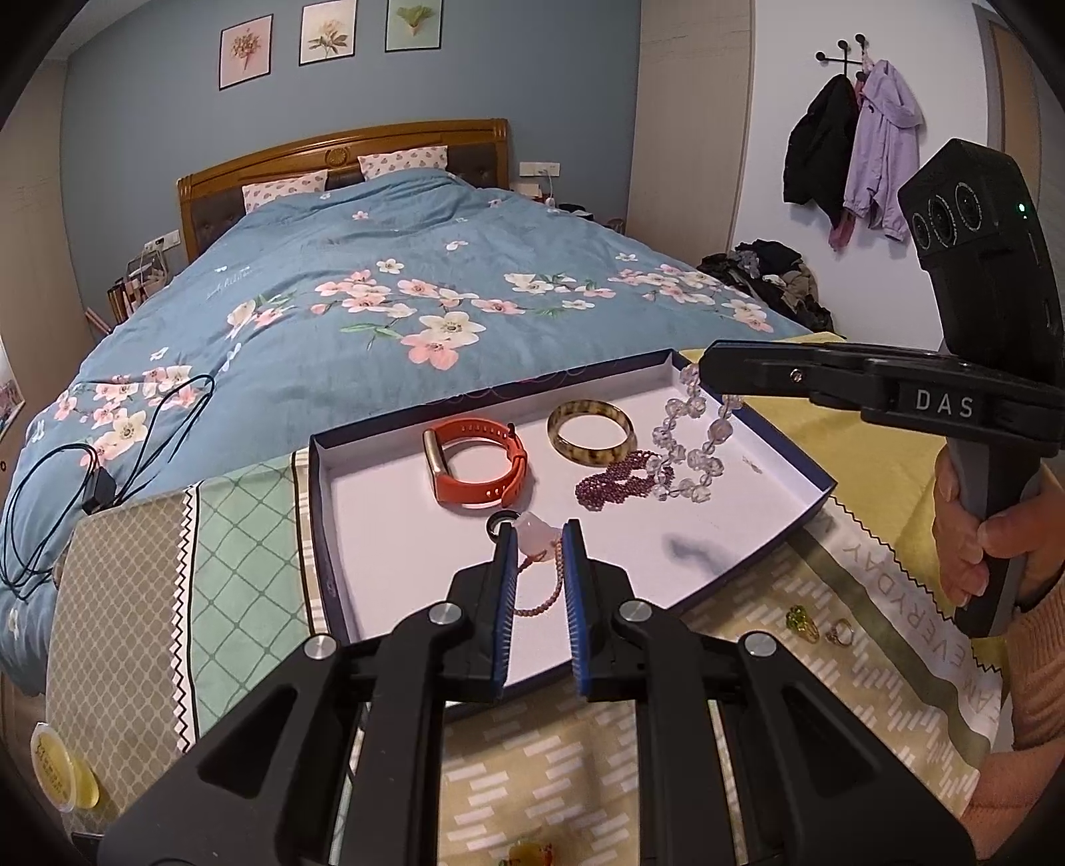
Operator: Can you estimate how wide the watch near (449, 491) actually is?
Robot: 60 millimetres
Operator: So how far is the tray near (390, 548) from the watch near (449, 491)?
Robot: 47 millimetres
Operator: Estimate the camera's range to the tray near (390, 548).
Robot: 211 millimetres
